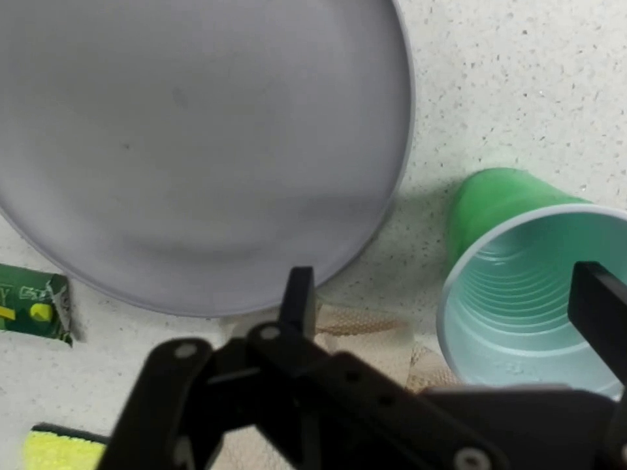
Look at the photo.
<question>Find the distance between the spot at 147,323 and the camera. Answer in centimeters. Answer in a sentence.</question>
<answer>In this image, the depth of the spot at 147,323 is roughly 34.7 cm.</answer>
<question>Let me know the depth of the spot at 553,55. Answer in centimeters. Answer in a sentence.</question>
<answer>From where the picture was taken, the spot at 553,55 is about 24.4 cm away.</answer>
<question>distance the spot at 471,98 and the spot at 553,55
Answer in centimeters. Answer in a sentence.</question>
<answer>The actual distance between the spot at 471,98 and the spot at 553,55 is close to 4.6 cm.</answer>
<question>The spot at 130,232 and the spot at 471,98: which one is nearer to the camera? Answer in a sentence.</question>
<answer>Comparing the spot at 130,232 and the spot at 471,98, the smaller distance from the camera belongs to the spot at 471,98.</answer>
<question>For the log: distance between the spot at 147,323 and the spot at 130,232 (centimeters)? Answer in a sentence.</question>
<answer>A string stretched from the spot at 147,323 to the spot at 130,232 would measure 7.2 cm.</answer>
